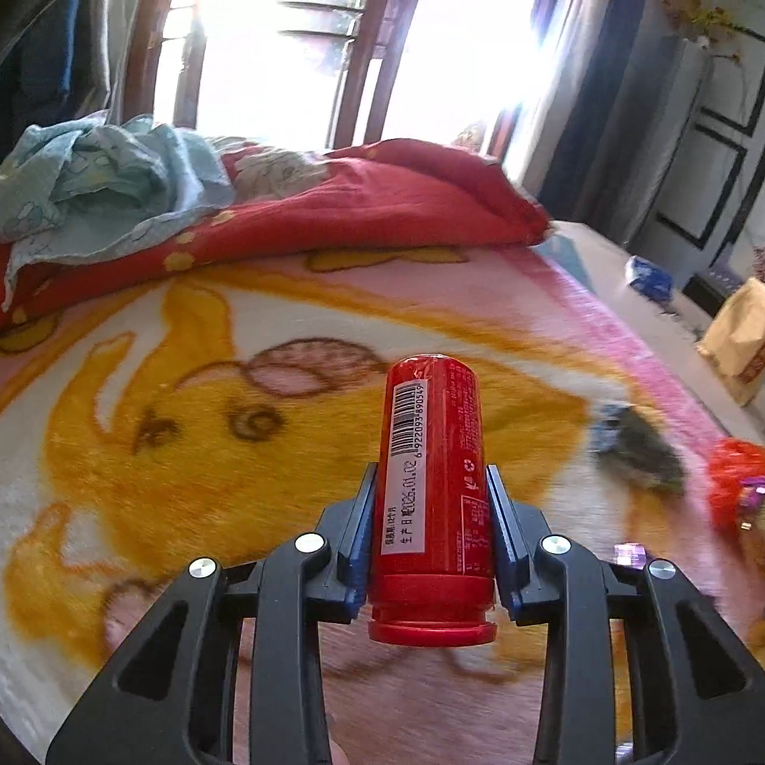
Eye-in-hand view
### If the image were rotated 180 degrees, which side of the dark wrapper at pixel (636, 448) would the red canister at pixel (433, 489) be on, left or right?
right

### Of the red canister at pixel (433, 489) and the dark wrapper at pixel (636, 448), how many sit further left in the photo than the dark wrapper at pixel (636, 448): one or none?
one

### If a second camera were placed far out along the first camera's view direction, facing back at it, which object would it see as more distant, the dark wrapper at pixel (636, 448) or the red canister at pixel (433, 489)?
the red canister

